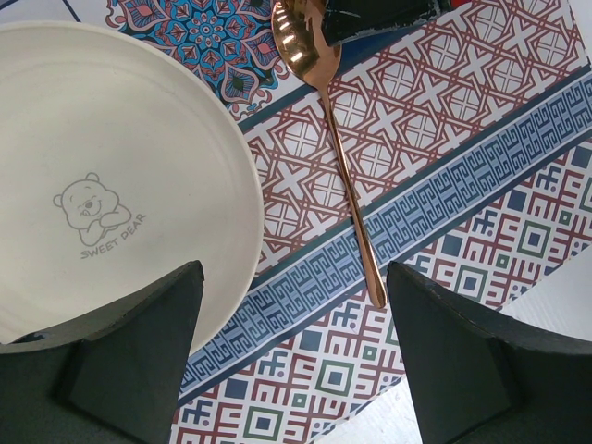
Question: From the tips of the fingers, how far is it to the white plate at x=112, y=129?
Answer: 14.3 cm

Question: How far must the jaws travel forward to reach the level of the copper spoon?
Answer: 15.6 cm

